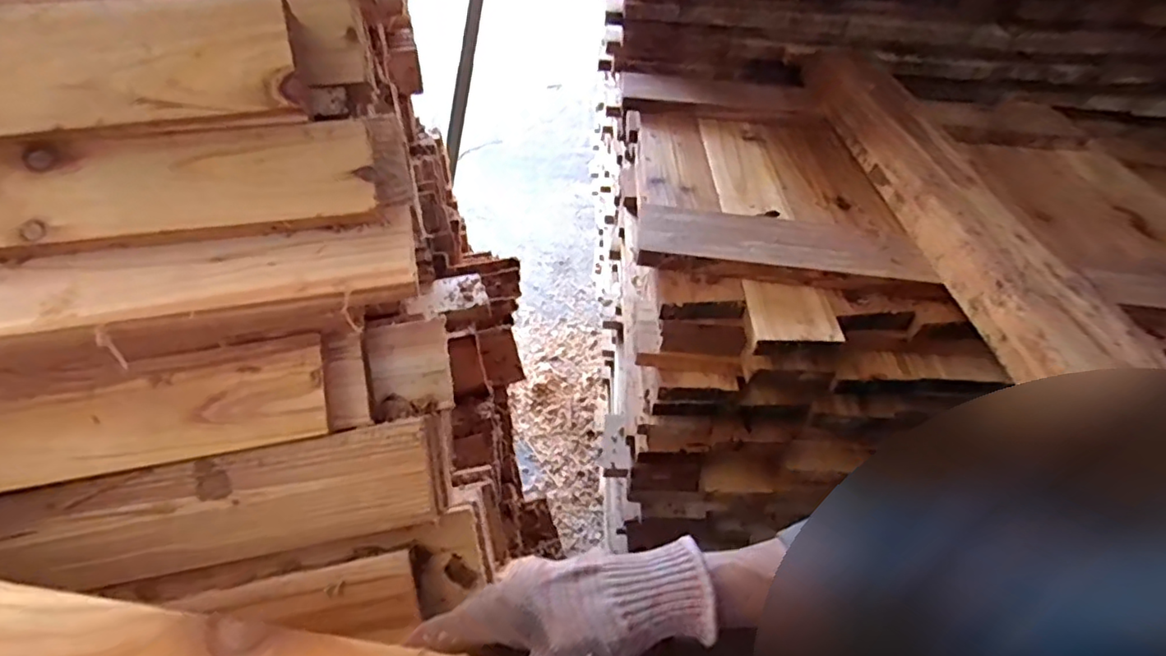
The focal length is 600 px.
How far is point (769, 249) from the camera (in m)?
0.528
